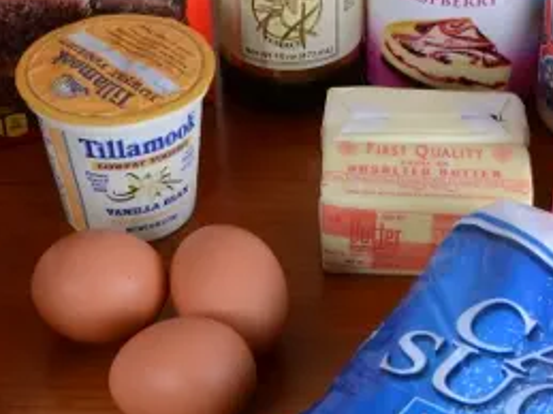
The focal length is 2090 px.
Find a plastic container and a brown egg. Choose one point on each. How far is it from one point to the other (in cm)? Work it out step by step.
Plastic container: pixel (122, 118), depth ≈ 78.8 cm
Brown egg: pixel (182, 376), depth ≈ 73.0 cm
Gap in the image plane ≈ 9.7 cm
Depth gap = 78.8 - 73.0 = 5.8 cm
Distance = √(gap in the image plane² + depth gap²) = √(9.7² + 5.8²) = 11.3 cm
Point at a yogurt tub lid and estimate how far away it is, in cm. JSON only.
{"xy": [116, 71], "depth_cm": 80.9}
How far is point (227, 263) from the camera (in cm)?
76.0
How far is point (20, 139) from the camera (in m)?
0.89
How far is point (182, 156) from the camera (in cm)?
81.7
